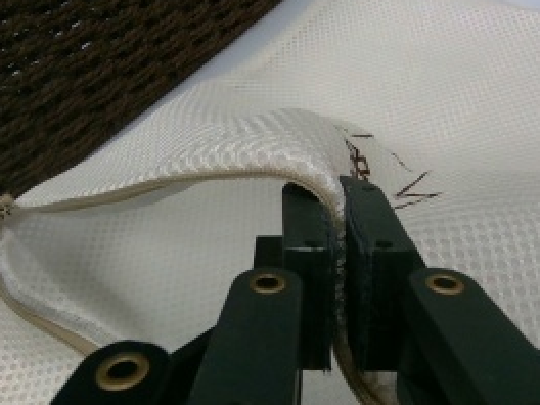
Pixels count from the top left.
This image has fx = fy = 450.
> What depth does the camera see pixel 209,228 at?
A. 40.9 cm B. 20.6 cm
B
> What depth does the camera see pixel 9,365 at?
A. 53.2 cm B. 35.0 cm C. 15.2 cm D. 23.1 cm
C
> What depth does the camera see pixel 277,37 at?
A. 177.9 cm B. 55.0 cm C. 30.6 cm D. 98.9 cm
C
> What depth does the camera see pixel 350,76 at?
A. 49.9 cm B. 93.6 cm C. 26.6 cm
C
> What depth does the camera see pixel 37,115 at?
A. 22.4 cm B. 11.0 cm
A
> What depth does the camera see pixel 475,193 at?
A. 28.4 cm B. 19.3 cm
B
